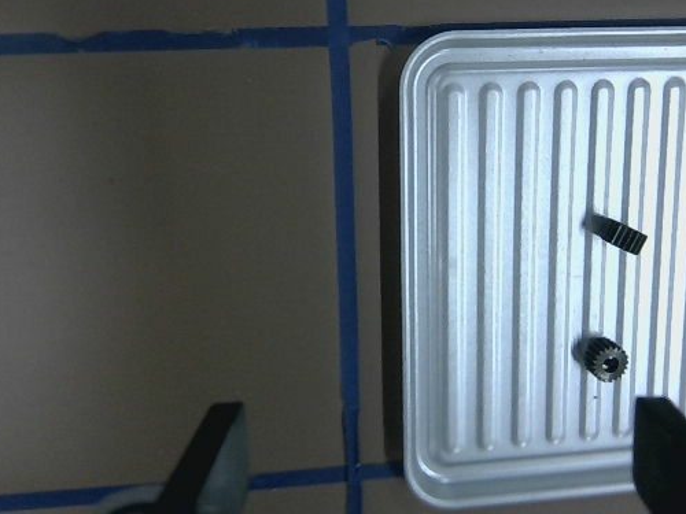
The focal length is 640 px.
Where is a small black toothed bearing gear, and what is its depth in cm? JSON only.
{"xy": [607, 359], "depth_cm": 35.7}
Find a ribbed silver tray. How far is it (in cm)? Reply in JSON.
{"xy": [537, 130], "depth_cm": 33.5}
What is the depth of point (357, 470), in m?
0.359
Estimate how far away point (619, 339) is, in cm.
36.2
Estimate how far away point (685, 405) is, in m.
0.375
